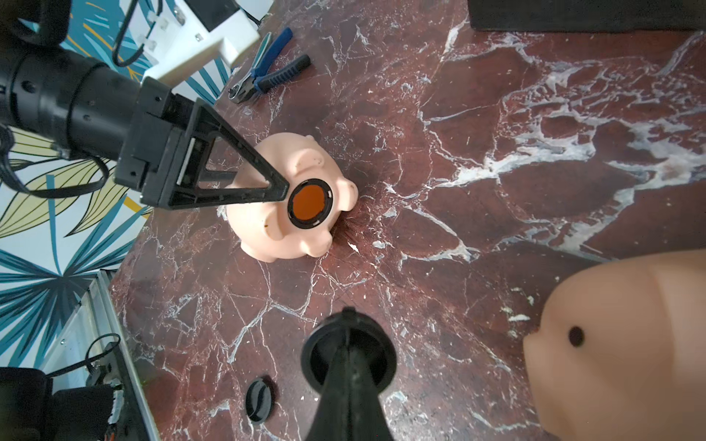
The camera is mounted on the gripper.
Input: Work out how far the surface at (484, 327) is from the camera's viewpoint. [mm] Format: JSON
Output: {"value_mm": 180}
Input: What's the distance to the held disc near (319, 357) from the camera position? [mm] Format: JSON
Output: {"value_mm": 94}
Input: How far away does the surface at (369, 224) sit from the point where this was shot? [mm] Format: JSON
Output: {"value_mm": 253}
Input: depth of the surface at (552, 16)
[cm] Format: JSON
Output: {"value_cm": 21.1}
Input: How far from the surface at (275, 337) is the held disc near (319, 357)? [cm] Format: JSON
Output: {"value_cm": 19.5}
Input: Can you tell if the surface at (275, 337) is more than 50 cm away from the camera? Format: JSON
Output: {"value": false}
